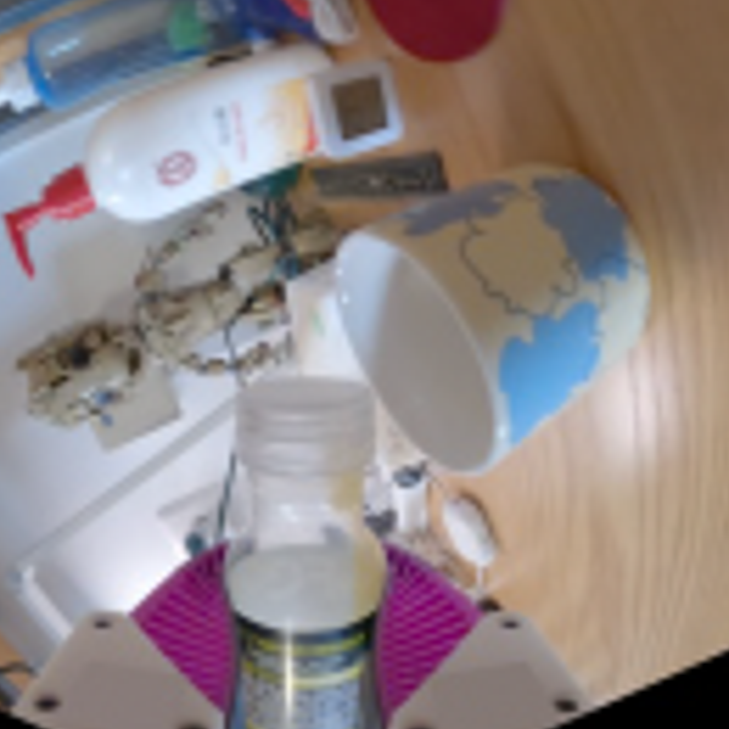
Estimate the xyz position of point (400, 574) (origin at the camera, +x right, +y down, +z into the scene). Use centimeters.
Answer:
(1.1, 5.6, 12.2)

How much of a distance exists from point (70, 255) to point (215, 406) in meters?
0.208

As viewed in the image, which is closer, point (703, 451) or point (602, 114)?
point (602, 114)

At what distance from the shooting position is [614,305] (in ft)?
0.432

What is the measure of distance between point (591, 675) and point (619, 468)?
230 mm

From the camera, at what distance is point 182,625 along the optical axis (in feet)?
0.303

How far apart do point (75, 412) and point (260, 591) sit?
25.3 centimetres

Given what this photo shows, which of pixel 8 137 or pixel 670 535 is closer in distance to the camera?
pixel 670 535

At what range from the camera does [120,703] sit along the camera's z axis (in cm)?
6.2

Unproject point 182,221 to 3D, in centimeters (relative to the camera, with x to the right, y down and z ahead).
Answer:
(-16.9, -13.5, 42.5)

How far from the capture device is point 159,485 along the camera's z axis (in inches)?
18.16

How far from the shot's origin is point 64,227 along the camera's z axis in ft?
1.273

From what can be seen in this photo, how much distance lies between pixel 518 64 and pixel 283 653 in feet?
0.638

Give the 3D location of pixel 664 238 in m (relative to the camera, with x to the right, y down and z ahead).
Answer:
(0.098, -0.038, 0.131)

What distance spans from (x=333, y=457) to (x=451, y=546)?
365 millimetres

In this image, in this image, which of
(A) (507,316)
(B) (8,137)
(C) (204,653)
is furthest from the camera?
(B) (8,137)

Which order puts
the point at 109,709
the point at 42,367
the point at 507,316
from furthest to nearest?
1. the point at 42,367
2. the point at 507,316
3. the point at 109,709

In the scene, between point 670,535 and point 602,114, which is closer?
point 602,114

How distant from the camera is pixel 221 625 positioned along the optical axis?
0.312 ft

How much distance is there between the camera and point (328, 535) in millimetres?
111

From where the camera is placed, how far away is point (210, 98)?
0.209 m

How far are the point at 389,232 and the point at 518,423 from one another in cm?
5.9

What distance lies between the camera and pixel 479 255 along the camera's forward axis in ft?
0.387
